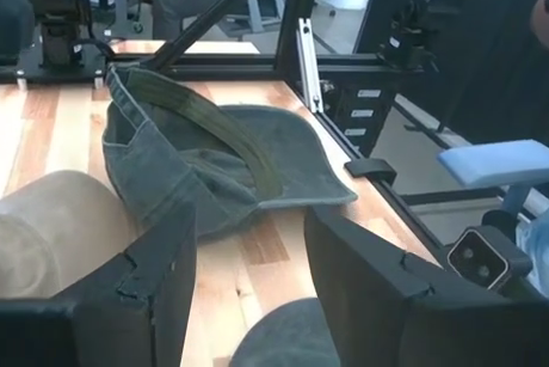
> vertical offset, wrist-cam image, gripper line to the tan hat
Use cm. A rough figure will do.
10 cm down
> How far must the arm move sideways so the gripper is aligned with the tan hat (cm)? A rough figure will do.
15 cm left
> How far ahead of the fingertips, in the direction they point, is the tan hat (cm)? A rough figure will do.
13 cm
